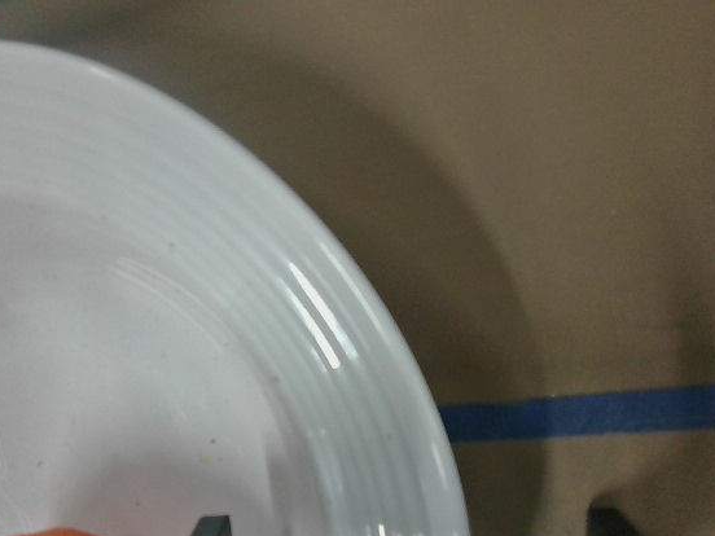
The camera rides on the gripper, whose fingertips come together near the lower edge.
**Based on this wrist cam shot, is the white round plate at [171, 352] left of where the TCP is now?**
Yes.

